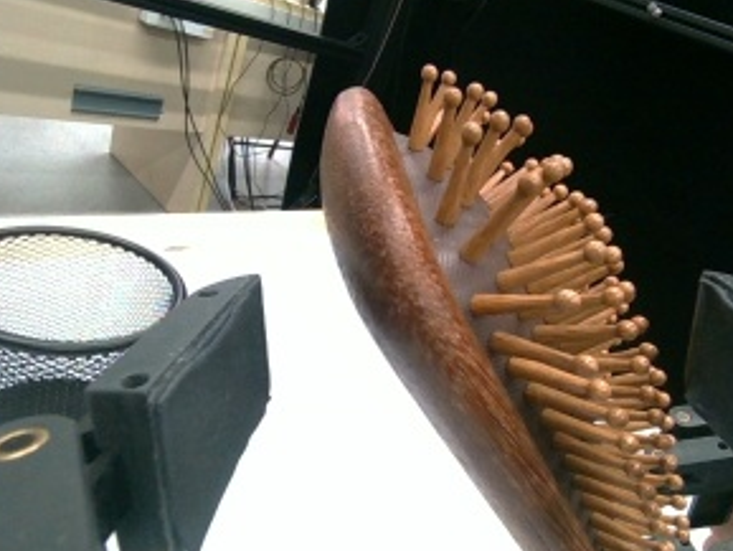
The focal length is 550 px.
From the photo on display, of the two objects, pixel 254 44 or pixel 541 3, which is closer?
pixel 541 3

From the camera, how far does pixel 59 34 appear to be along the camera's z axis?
1274mm

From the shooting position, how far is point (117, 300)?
0.881ft

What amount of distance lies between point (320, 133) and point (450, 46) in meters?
0.420

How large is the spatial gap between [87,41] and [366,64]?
25.41 inches

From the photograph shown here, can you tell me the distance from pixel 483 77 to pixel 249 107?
2.302 feet

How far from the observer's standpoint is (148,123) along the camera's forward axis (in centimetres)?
152.2

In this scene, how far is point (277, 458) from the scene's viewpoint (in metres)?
0.319

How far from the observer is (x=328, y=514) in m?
0.296

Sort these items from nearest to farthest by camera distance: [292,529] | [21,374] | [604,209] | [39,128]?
[21,374], [292,529], [604,209], [39,128]

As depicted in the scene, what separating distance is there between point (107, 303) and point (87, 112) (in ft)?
4.409

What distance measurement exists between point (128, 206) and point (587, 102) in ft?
4.505

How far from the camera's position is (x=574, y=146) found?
4.138ft

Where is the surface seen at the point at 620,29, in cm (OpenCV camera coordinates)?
(54.5, -53.0, 112.7)

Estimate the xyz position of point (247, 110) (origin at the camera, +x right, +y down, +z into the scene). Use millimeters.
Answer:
(-352, -494, 1681)

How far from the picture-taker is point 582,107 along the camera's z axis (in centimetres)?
123.0

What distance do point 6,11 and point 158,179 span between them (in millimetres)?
684

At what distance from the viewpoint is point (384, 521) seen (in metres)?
0.303

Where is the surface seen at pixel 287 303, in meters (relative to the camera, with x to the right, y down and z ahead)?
(-0.063, 0.023, 0.459)

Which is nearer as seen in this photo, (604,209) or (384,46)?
(604,209)

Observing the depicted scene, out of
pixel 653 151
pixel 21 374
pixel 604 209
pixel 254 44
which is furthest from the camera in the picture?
pixel 254 44

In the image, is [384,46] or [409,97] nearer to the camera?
[384,46]

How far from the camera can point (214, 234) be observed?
1.796 feet
